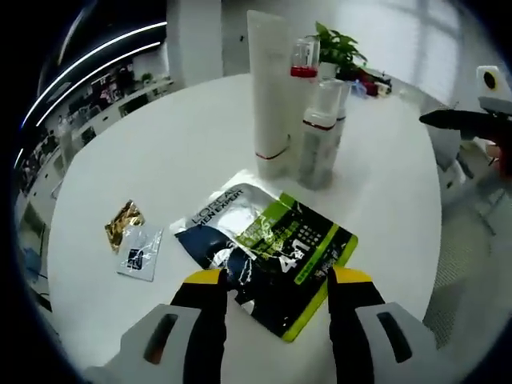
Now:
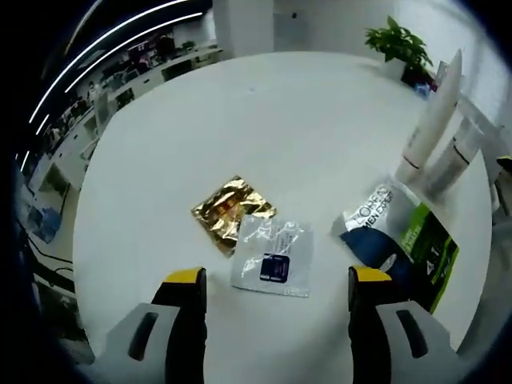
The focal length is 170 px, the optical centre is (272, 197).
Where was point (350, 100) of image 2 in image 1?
[247, 113]
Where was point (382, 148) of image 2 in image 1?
[254, 151]
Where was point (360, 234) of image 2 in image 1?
[193, 232]
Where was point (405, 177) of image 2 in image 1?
[268, 172]
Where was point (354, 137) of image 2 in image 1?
[226, 148]
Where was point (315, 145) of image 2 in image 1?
[186, 165]
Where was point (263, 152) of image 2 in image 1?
[149, 179]
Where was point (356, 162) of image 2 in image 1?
[215, 171]
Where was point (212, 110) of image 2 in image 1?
[132, 149]
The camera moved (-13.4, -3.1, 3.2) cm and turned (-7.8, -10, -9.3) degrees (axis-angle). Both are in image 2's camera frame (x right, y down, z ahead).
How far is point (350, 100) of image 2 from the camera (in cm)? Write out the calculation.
Same point in image 1: (247, 113)
Lens distortion: too large to triangulate
Estimated depth ≈ 29.7 cm
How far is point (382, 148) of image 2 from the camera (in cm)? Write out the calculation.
Same point in image 1: (254, 151)
Lens distortion: too large to triangulate
Estimated depth ≈ 20.6 cm
